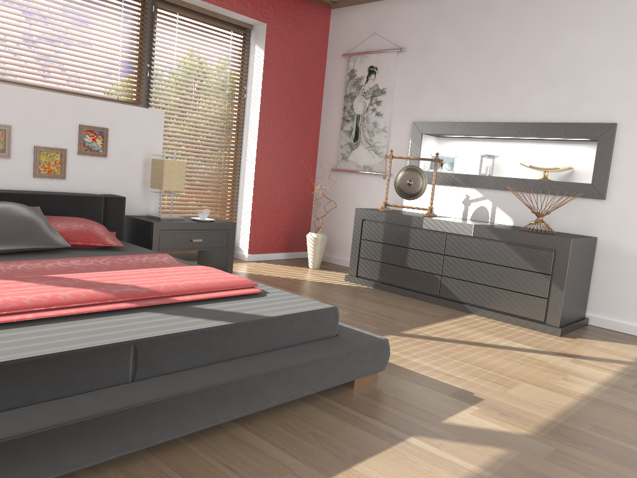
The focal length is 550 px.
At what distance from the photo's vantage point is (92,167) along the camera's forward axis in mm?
3771

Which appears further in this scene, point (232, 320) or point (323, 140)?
point (323, 140)

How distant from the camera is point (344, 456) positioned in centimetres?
168

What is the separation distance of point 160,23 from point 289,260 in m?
2.34

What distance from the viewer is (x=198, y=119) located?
4.72m

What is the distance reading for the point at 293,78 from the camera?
202 inches

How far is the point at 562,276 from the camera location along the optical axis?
3383mm

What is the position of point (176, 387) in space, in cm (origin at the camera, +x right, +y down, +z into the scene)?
(-41, 43, 161)

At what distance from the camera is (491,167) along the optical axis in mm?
4477

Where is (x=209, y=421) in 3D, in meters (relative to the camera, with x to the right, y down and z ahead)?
(-0.33, 0.55, 1.66)

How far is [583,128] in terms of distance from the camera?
3.79m

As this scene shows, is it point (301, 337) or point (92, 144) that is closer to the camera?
point (301, 337)

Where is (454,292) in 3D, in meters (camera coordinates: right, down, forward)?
(0.96, 0.38, 3.89)

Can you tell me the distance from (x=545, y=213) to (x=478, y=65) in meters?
1.40

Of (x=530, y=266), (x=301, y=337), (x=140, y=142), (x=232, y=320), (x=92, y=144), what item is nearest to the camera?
(x=232, y=320)

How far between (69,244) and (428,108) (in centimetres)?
303

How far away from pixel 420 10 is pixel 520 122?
137cm

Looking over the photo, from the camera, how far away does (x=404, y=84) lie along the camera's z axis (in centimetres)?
480

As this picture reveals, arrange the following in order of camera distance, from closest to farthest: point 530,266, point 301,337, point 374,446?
point 374,446
point 301,337
point 530,266

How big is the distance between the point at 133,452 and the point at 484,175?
144 inches

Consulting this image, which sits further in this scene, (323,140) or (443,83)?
(323,140)

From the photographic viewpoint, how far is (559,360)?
9.52 feet

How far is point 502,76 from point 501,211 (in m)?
1.03
